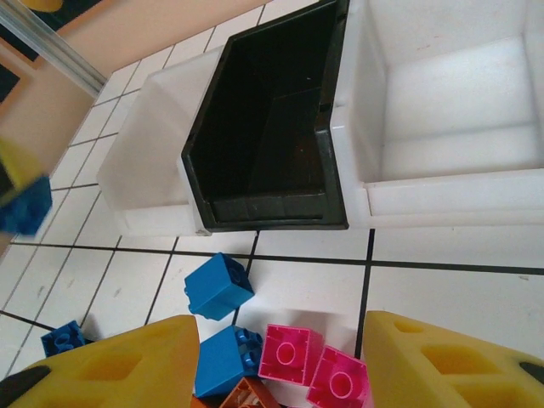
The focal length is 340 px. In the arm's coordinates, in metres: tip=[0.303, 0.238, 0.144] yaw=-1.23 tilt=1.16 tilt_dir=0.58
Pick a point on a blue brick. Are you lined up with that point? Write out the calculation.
Blue brick: pixel (218, 288)
Where the gripper would land if it went straight down: (397, 389)
Offset right in the image ≈ -0.105 m
Offset up in the image ≈ 0.071 m
Image right, in the arm's axes = (cos(yaw), sin(yaw)) = (cos(-1.23), sin(-1.23)) = (0.334, -0.942)
Image up, in the arm's axes = (-sin(yaw), cos(yaw)) = (0.942, 0.334)
Move = offset right · image right + offset up · image up = -0.105 · (0.334, -0.942) + 0.071 · (0.942, 0.334) = (0.032, 0.123) m
Goal = tip + move = (0.303, 0.238) + (0.032, 0.123) = (0.335, 0.361) m
Distance to move = √(0.032² + 0.123²) = 0.127 m
Lined up (within 0.02 m)? 0.127 ≥ 0.02, so no
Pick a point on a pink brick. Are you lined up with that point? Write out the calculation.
Pink brick: pixel (291, 352)
Where the gripper would land if it went straight down: (397, 389)
Offset right in the image ≈ -0.055 m
Offset up in the image ≈ 0.023 m
Image right, in the arm's axes = (cos(yaw), sin(yaw)) = (cos(-1.23), sin(-1.23)) = (0.334, -0.942)
Image up, in the arm's axes = (-sin(yaw), cos(yaw)) = (0.942, 0.334)
Move = offset right · image right + offset up · image up = -0.055 · (0.334, -0.942) + 0.023 · (0.942, 0.334) = (0.003, 0.059) m
Goal = tip + move = (0.303, 0.238) + (0.003, 0.059) = (0.306, 0.297) m
Distance to move = √(0.003² + 0.059²) = 0.059 m
Lined up (within 0.02 m)? 0.059 ≥ 0.02, so no
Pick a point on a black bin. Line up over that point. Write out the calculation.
Black bin: pixel (259, 161)
Where the gripper would land if it went straight down: (397, 389)
Offset right in the image ≈ -0.080 m
Offset up in the image ≈ 0.197 m
Image right, in the arm's axes = (cos(yaw), sin(yaw)) = (cos(-1.23), sin(-1.23)) = (0.334, -0.942)
Image up, in the arm's axes = (-sin(yaw), cos(yaw)) = (0.942, 0.334)
Move = offset right · image right + offset up · image up = -0.080 · (0.334, -0.942) + 0.197 · (0.942, 0.334) = (0.159, 0.141) m
Goal = tip + move = (0.303, 0.238) + (0.159, 0.141) = (0.462, 0.379) m
Distance to move = √(0.159² + 0.141²) = 0.213 m
Lined up before moving (within 0.02 m)? 0.213 ≥ 0.02, so no
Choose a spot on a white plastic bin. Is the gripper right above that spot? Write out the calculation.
White plastic bin: pixel (148, 197)
Where the gripper would land if it went straight down: (397, 389)
Offset right in the image ≈ -0.203 m
Offset up in the image ≈ 0.190 m
Image right, in the arm's axes = (cos(yaw), sin(yaw)) = (cos(-1.23), sin(-1.23)) = (0.334, -0.942)
Image up, in the arm's axes = (-sin(yaw), cos(yaw)) = (0.942, 0.334)
Move = offset right · image right + offset up · image up = -0.203 · (0.334, -0.942) + 0.190 · (0.942, 0.334) = (0.111, 0.255) m
Goal = tip + move = (0.303, 0.238) + (0.111, 0.255) = (0.414, 0.493) m
Distance to move = √(0.111² + 0.255²) = 0.278 m
Lined up (within 0.02 m)? 0.278 ≥ 0.02, so no
